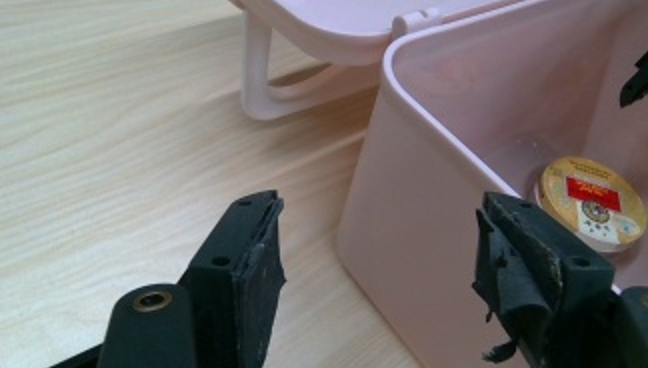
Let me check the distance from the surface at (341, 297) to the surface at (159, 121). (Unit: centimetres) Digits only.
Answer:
16.6
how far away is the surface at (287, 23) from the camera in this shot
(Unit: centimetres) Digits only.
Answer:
18.5
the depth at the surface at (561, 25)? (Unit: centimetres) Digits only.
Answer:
24.1
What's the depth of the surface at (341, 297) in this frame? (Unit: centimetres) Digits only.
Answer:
23.1
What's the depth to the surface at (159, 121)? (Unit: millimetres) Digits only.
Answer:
290
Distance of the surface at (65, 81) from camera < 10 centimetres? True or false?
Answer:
False.
